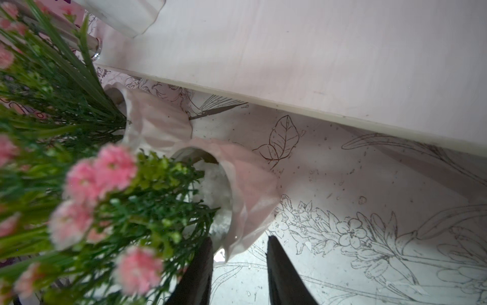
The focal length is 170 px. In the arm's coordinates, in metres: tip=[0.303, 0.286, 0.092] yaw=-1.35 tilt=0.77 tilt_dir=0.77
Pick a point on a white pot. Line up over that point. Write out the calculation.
White pot: at (158, 122)
Spot straight below the gripper: (278, 219)
Gap right in the picture ≈ -0.113 m
Gap up in the picture ≈ 0.091 m
Picture right, in the arm's axes = (cos(yaw), sin(yaw)) = (cos(-1.35), sin(-1.35)) = (0.219, -0.976)
Picture up, in the arm's axes = (-sin(yaw), cos(yaw)) = (0.976, 0.219)
Move = gap right · picture right + gap up · picture up = -0.113 · (0.219, -0.976) + 0.091 · (0.976, 0.219) = (0.064, 0.130) m
Goal = tip + move = (0.303, 0.286) + (0.064, 0.130) = (0.367, 0.416) m
Length of the move = √(0.064² + 0.130²) = 0.145 m
Already lined up (within 0.02 m)? 0.145 ≥ 0.02, so no
